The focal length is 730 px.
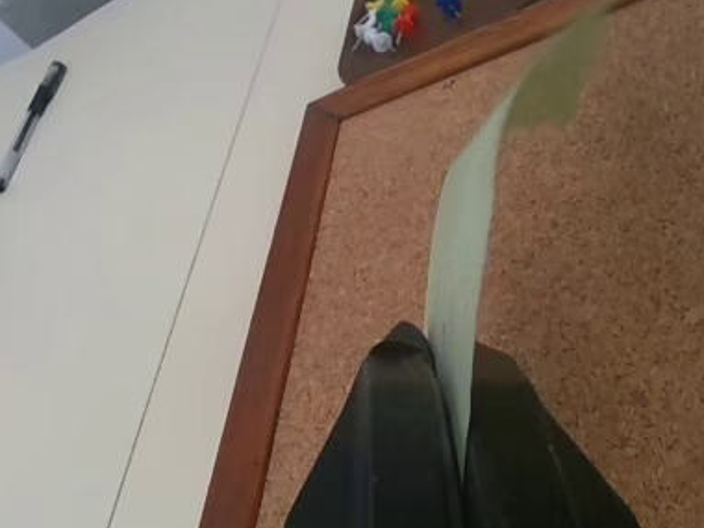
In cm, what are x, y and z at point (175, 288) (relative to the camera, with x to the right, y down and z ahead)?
(-7.1, 1.0, 29.4)

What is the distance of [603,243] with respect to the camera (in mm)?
170

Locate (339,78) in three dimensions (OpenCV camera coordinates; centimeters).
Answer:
(-0.5, -7.4, 29.5)

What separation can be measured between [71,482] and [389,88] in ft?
0.592

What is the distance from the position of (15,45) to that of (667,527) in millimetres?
782

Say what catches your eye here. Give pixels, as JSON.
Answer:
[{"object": "green note", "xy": [490, 199]}]

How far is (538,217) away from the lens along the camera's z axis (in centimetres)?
18.7

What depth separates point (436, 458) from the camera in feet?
0.218

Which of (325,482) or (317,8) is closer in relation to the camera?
(325,482)

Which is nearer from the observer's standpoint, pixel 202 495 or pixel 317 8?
pixel 202 495

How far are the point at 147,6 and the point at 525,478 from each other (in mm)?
565

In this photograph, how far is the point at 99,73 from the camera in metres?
0.526

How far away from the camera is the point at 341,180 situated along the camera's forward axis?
249mm

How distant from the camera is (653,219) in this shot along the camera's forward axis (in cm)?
16.6

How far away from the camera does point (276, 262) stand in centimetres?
23.8

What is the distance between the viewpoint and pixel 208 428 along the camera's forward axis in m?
0.232

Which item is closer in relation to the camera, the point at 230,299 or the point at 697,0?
the point at 697,0

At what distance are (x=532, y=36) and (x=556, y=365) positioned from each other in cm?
12.3
